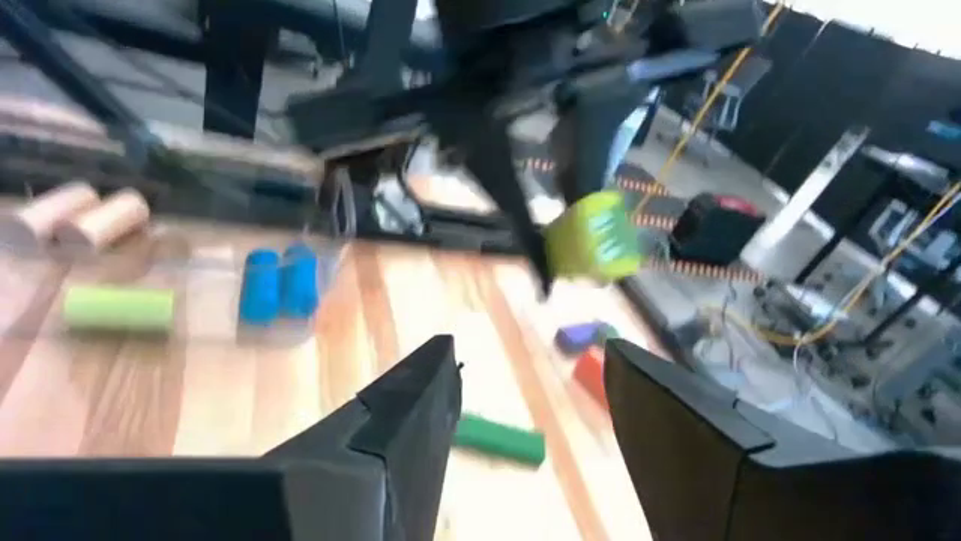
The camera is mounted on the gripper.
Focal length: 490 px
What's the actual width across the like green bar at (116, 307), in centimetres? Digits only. 2.9
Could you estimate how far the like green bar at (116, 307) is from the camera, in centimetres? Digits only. 32.3
